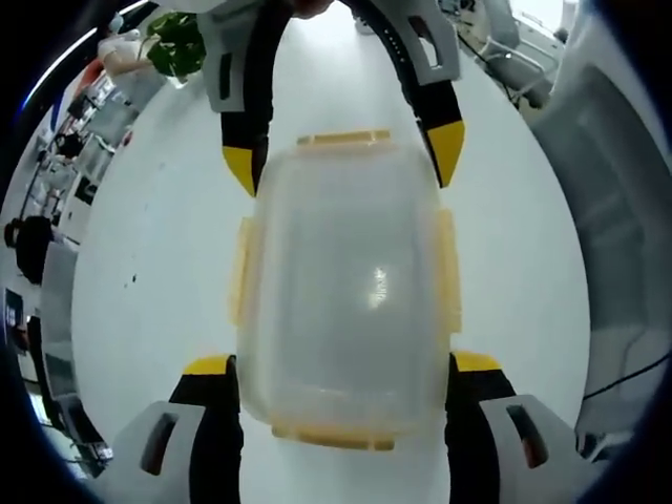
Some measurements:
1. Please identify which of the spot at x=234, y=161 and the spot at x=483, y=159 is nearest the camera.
the spot at x=234, y=161
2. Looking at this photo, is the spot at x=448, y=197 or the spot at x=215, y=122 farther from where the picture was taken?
the spot at x=215, y=122
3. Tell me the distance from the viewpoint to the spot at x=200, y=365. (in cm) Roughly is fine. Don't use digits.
eight centimetres
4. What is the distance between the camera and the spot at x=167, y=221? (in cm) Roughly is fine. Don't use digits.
twenty-three centimetres
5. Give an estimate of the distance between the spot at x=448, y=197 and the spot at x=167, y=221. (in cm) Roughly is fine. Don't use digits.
thirty-four centimetres
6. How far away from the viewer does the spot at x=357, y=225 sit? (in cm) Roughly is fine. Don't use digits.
twenty centimetres
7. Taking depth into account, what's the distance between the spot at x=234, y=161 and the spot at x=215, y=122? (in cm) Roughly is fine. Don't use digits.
twenty-eight centimetres
